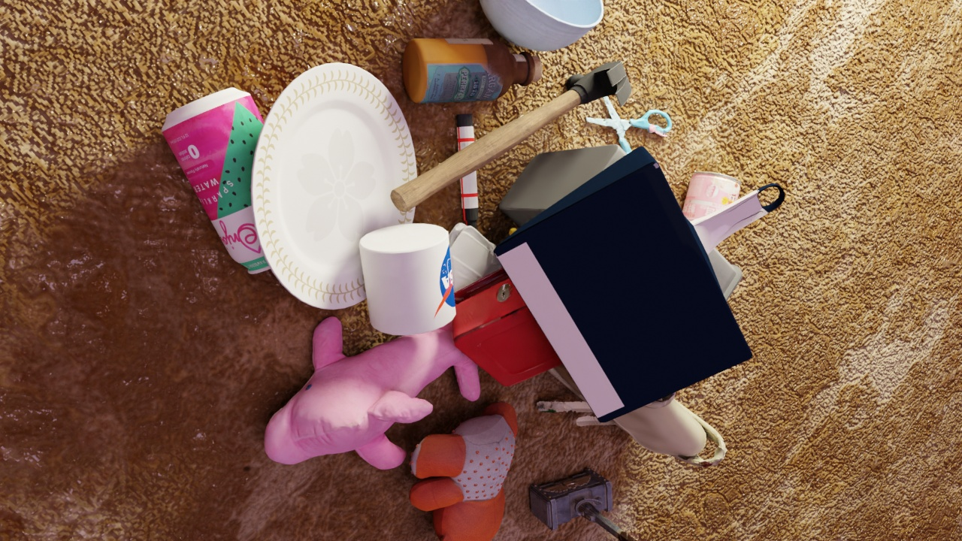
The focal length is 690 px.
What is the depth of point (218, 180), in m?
0.628
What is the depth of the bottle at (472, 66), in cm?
77.4
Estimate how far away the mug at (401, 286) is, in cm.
73.2
